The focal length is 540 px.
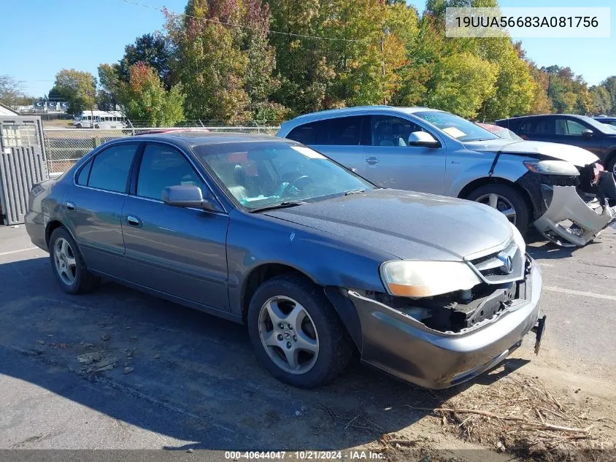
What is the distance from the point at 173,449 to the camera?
9.40 feet

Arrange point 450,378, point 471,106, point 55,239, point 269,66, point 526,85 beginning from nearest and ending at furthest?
point 450,378
point 55,239
point 269,66
point 471,106
point 526,85

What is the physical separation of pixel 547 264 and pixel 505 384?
3.21m

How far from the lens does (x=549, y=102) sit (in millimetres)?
75728

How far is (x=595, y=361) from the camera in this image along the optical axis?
12.3 ft

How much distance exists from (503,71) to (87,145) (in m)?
43.5

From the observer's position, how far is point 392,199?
4175 millimetres

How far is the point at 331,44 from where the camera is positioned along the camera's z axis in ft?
114

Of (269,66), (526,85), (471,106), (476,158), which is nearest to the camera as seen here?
(476,158)

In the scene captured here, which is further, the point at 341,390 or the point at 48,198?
the point at 48,198

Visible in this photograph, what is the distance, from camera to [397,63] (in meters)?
34.7

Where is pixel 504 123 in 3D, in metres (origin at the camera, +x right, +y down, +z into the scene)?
(4.97, -2.71, 13.61)

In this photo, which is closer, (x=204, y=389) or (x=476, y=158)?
(x=204, y=389)

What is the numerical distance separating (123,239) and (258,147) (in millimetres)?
1379

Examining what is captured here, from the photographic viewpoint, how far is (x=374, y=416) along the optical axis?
312cm

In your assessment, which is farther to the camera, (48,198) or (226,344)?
(48,198)

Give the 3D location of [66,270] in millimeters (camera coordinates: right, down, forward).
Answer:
(-2452, 399, 5463)

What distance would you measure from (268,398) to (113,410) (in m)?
0.94

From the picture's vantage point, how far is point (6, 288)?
5733 mm

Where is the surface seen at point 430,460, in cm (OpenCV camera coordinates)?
(62, 116, 272)

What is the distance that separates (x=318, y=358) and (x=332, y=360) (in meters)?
0.10

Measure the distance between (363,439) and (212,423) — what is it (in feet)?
2.84

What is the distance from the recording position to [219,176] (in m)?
4.06
